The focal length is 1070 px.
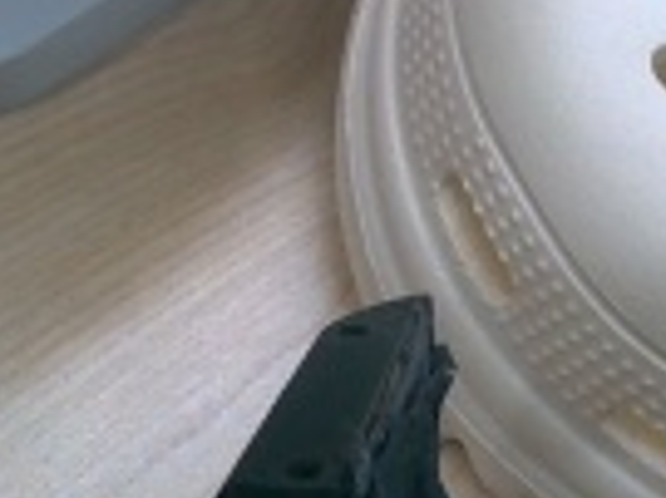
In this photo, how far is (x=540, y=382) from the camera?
14.3cm

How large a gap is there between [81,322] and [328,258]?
0.127 feet

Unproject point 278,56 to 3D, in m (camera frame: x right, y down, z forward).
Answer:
(-0.008, -0.033, 0.198)

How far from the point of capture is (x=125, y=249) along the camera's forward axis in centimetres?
17.9

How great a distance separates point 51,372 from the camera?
170mm

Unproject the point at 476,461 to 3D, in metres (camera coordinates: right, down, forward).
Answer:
(0.022, 0.032, 0.160)

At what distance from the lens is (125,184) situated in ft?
0.605

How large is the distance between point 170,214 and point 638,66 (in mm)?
84

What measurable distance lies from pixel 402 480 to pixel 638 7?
0.074 m

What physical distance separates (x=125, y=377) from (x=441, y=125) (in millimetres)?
63

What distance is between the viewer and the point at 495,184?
13.9 cm

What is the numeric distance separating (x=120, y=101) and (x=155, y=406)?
53 millimetres

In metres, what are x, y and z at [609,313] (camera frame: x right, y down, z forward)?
(0.035, 0.008, 0.132)

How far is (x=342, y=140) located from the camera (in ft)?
0.565

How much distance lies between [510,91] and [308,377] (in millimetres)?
59

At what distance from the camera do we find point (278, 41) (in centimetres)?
19.9

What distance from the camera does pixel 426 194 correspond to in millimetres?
151

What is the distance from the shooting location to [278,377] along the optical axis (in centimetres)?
17.2
